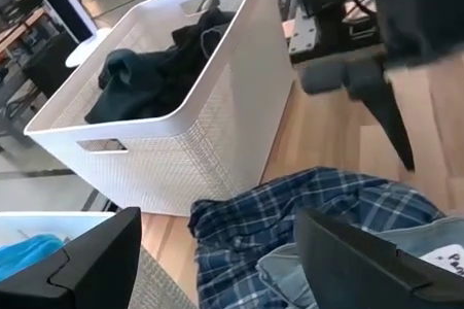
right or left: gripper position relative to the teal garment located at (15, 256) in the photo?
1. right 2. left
1.
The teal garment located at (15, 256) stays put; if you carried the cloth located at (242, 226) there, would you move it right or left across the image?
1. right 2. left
2.
